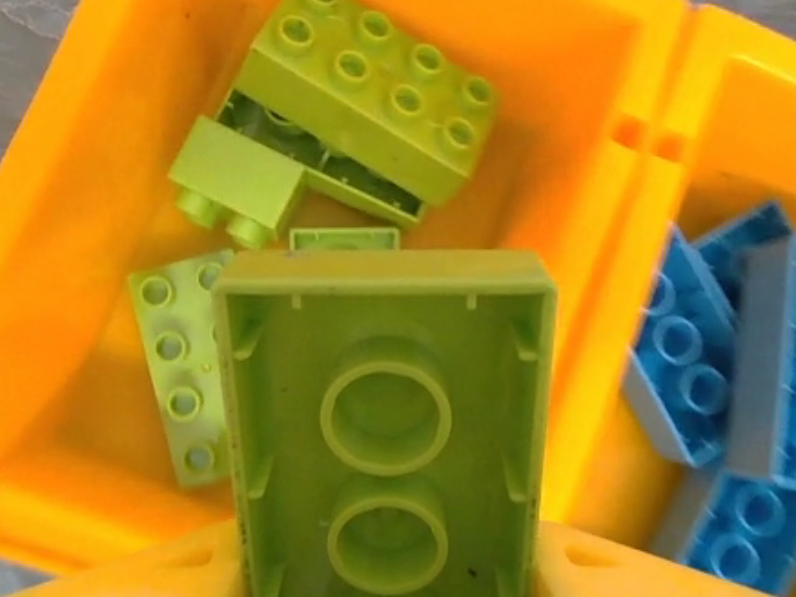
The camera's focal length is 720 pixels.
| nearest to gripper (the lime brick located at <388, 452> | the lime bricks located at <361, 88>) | The lime brick |
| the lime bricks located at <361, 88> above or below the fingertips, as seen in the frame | Above |
